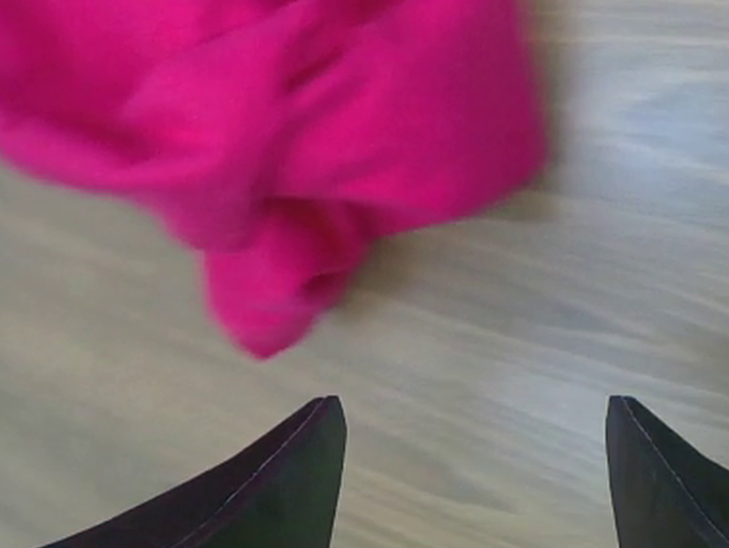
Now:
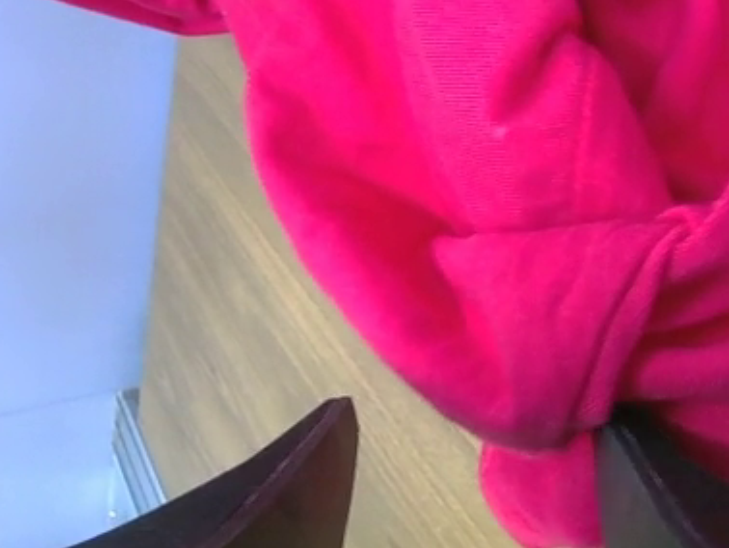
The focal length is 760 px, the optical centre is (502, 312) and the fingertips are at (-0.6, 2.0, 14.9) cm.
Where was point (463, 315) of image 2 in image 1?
[166, 136]
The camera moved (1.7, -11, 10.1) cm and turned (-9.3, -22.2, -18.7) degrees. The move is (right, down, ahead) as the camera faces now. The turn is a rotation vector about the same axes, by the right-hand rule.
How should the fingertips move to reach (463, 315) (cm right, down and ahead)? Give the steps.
Same point in image 1: (166, 136)
Lens distortion: small
Corrected for the turn = (166, 136) rotated by (9.3, 22.2, 18.7) degrees = (557, -33)
Parallax in y = -33 − 315 = -348 px
Pixels from centre = -33 − 312 = -345 px
Depth = (focal length × move down − pixels from centre × move ahead) / parallax = (760 × (-11) − (-345) × 10.1) / (-348) = (-8360 − (-3484.5)) / (-348) = -4875.5 / (-348) = 14.0 cm
Right of the camera = (x − centre x) × depth / focal length = (463 − 502) × 14.0 / 760 = -0.7 cm
Down from the camera = (y − centre y) × depth / focal length = (315 − 312) × 14.0 / 760 = 0.1 cm
From the fingertips = (right, down, depth) − fingertips = (-0.7, 0.1, 14.0) − (-0.6, 2.0, 14.9) = (-0.1, -1.9, -0.9) cm
If I closed now, would that point be between the fingertips? no
